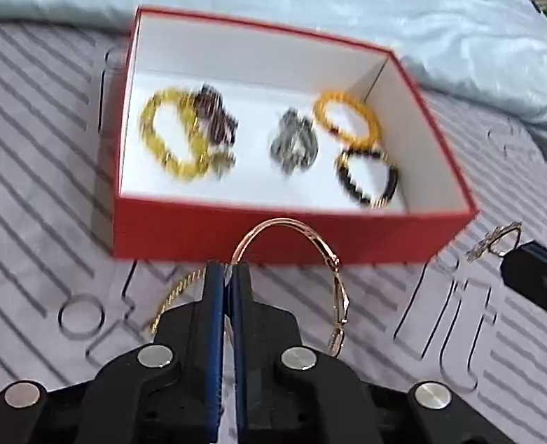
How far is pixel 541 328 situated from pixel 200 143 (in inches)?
12.92

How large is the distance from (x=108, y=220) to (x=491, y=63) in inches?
21.06

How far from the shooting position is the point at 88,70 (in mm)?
315

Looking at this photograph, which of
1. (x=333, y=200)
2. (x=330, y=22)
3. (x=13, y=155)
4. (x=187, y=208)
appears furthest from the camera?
(x=330, y=22)

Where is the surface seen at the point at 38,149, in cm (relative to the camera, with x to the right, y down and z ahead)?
(-16.0, -4.6, 26.0)

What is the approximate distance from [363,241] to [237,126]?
0.14 m

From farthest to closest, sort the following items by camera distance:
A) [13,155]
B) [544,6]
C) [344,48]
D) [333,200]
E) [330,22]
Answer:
[544,6] > [330,22] > [344,48] > [333,200] > [13,155]

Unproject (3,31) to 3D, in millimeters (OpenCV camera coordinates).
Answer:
(-246, -169, 308)

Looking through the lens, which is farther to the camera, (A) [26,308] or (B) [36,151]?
(B) [36,151]

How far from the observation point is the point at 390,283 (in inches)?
11.66

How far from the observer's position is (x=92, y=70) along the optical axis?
12.44 inches

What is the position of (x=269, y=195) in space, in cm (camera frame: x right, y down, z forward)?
(-0.3, -1.9, 30.5)

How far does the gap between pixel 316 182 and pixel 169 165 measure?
4.38 inches

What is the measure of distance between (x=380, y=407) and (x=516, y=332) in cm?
29.8

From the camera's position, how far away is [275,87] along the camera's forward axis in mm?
375

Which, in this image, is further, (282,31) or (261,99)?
(261,99)

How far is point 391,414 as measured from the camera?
0.08m

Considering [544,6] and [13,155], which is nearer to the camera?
[13,155]

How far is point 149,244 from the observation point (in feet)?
0.76

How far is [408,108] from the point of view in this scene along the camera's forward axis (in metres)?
0.34

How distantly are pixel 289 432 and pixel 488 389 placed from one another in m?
0.27

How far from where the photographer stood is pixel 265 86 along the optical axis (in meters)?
0.37

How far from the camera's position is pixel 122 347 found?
21.6 cm
